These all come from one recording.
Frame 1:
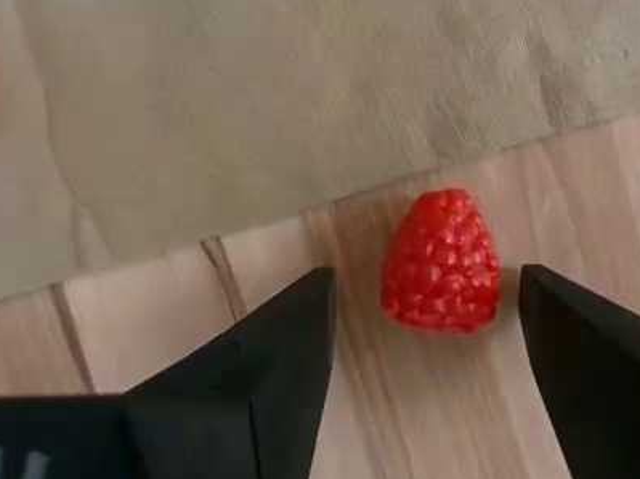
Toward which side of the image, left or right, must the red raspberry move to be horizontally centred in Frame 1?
left
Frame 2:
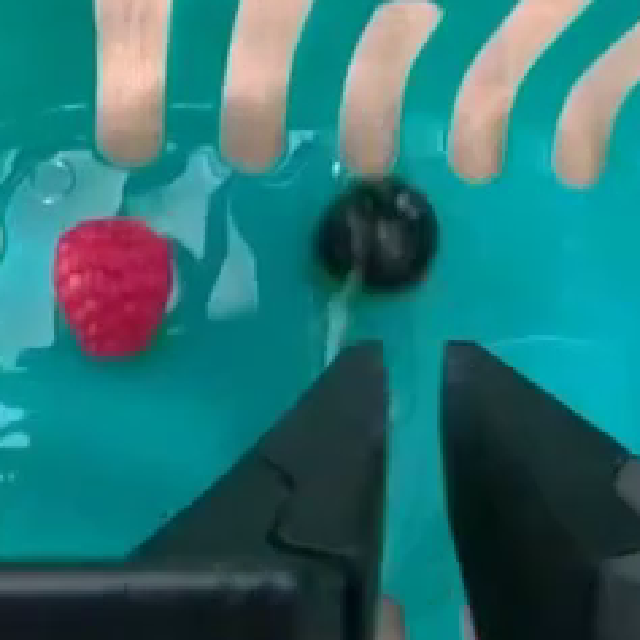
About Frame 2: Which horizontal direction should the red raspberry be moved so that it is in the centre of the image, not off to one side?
right
